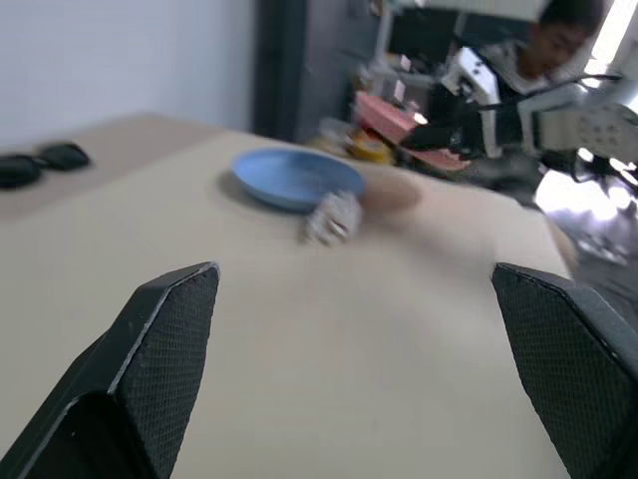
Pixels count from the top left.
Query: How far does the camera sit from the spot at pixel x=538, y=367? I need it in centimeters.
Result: Roughly 8.0 cm.
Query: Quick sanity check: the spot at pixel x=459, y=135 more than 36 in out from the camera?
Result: No.
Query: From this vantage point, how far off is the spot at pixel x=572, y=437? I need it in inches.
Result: It's roughly 2.7 in from the lens.
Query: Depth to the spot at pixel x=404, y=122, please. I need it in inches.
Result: Around 18.3 in.
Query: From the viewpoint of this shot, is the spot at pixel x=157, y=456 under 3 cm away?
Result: No.
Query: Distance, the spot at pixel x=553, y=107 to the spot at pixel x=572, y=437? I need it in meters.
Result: Somewhere around 0.394 m.
